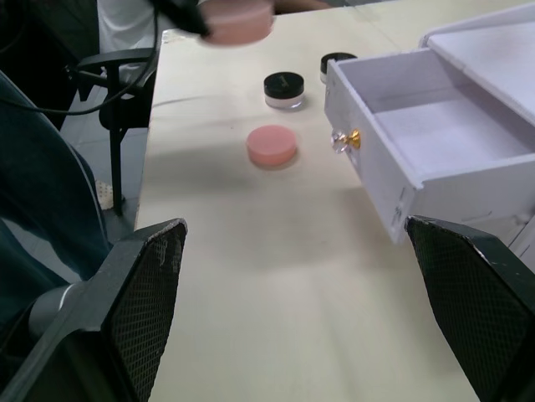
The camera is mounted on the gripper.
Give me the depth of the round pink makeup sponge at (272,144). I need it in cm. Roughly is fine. 35 cm
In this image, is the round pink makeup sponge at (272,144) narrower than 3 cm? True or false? false
